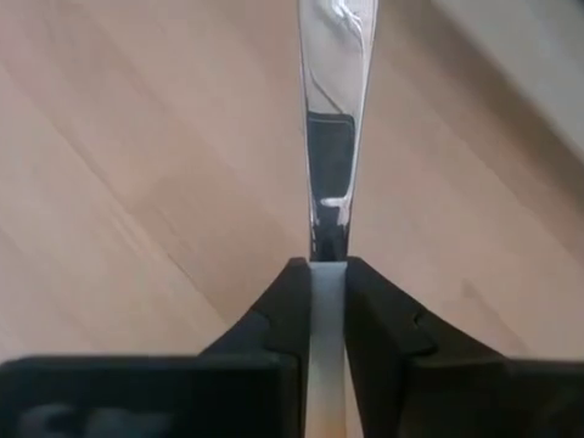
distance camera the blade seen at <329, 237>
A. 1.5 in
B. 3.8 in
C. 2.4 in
B
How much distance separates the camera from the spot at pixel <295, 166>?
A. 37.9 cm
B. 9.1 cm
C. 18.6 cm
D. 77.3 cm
C
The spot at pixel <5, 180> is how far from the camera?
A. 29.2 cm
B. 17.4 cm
B
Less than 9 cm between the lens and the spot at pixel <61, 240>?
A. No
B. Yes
A
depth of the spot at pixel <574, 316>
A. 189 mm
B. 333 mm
A
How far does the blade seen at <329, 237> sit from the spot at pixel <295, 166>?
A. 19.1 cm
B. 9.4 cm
B
